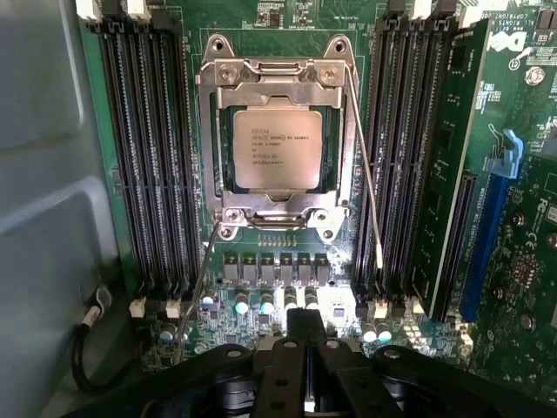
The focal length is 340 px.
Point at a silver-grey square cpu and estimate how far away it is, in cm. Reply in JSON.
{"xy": [278, 148], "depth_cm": 16.7}
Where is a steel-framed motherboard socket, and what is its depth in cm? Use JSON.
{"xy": [211, 130], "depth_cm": 16.8}
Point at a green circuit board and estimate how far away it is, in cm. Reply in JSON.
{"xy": [522, 118], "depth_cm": 16.9}
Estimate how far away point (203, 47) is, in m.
0.158
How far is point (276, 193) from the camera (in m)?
0.177
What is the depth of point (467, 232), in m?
0.192
